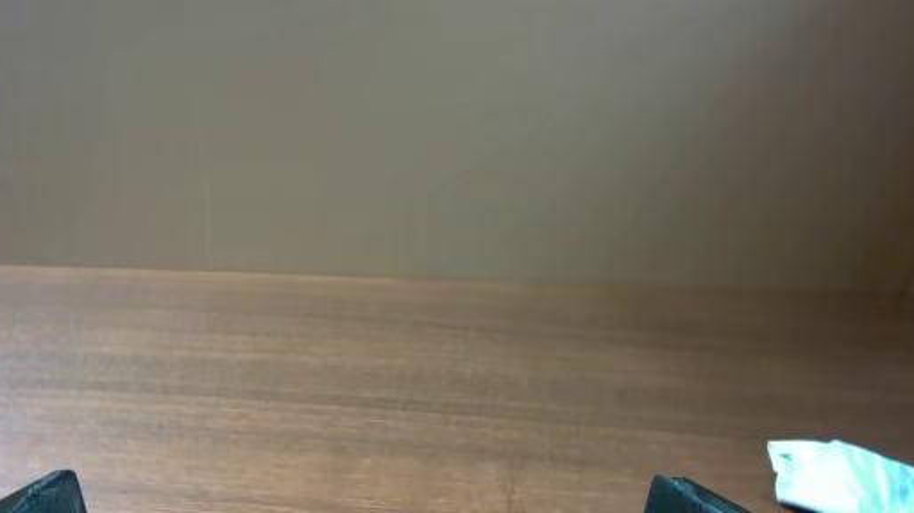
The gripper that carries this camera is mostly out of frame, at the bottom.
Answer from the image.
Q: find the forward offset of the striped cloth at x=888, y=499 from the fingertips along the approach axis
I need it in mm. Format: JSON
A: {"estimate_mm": 179}
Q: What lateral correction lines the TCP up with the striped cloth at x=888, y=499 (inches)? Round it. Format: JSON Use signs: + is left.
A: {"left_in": -11}
